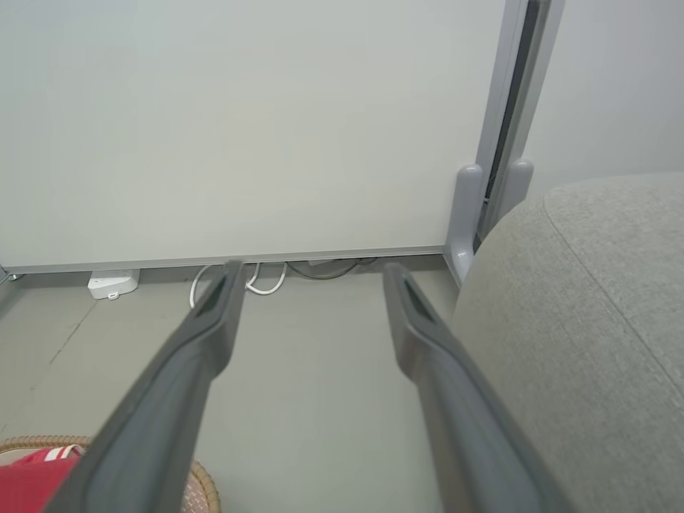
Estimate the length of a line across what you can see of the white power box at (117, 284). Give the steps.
Real size ≈ 10.0 cm
Endpoints: (87, 286), (137, 284)
Size in pixels = √((137 − 87)² + (286 − 284)²) = 50 px
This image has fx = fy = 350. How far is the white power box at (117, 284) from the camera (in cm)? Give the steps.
Depth = focal length × real size ÷ size in pixels = 350 × 10.0 ÷ 50 = 70.0 cm
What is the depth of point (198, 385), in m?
0.074
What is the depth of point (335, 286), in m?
0.713
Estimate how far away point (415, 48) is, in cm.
45.6
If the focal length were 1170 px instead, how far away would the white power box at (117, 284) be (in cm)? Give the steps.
Depth = focal length × real size ÷ size in pixels = 1170 × 10.0 ÷ 50 = 234.0 cm
